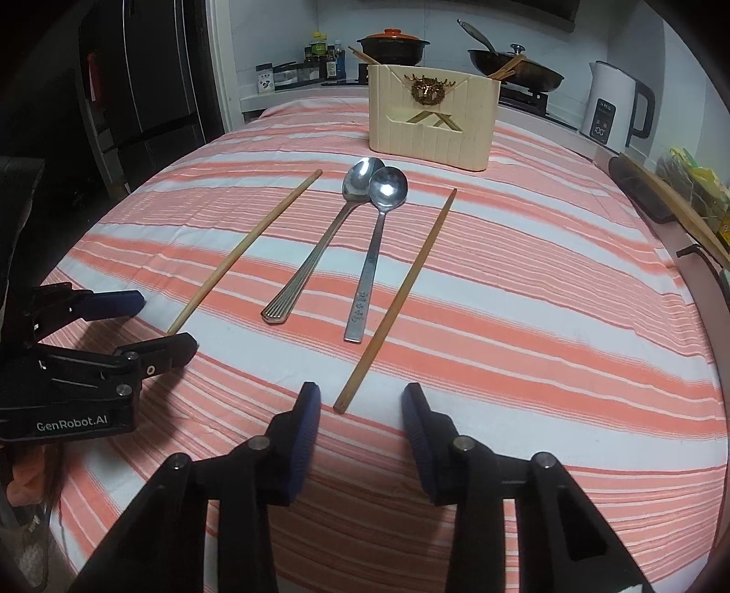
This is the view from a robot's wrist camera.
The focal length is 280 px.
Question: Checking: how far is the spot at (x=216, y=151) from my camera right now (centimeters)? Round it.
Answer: About 40 centimeters from the camera.

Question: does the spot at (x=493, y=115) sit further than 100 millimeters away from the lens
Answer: yes

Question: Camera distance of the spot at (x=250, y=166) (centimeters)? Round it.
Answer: Roughly 32 centimeters.

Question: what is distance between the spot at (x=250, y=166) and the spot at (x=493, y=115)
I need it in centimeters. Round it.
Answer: The distance is about 32 centimeters.

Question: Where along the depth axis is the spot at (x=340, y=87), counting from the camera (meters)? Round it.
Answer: I'd estimate 0.56 meters.

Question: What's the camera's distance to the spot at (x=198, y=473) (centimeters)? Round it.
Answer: The spot at (x=198, y=473) sits about 6 centimeters away.

